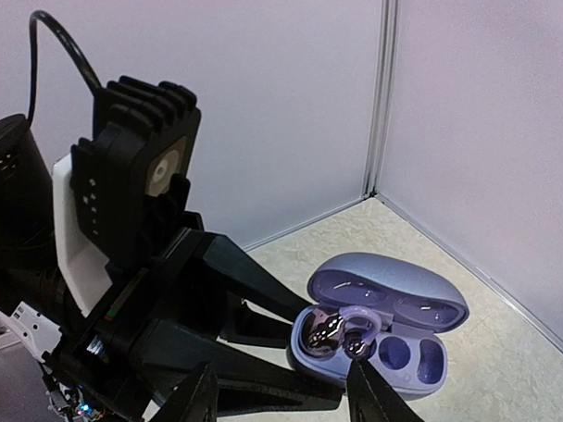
The case at x=416, y=355 lies at roughly 9 centimetres from the camera.
Of pixel x=550, y=258 and pixel x=118, y=95, the more remote from the camera is pixel x=550, y=258.
The z-distance from the camera to pixel x=408, y=16 is 55 centimetres.
